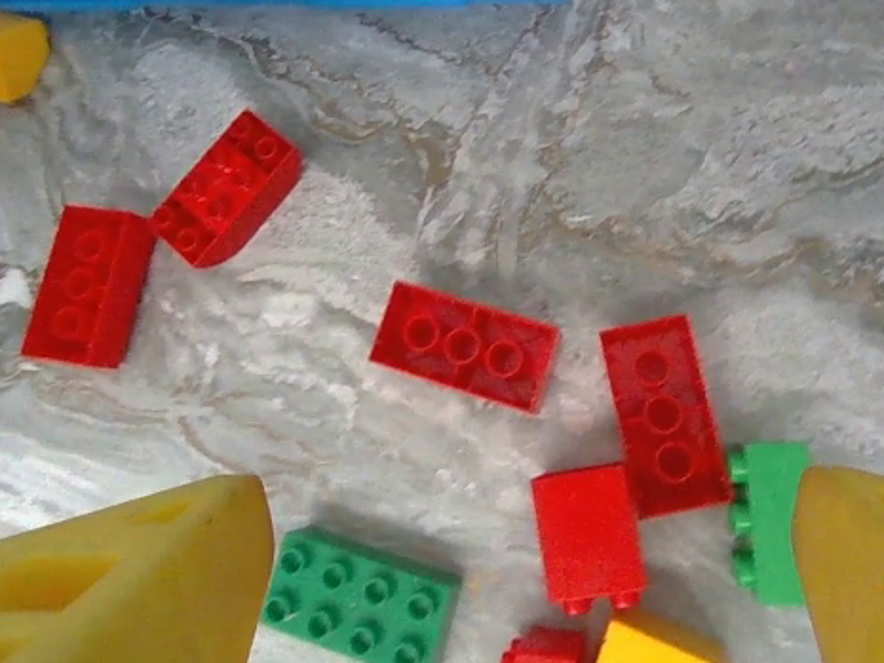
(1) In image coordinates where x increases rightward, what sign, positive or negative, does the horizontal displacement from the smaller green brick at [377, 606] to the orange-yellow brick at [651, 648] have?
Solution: positive
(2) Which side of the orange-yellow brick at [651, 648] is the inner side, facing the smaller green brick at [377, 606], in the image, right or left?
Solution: left
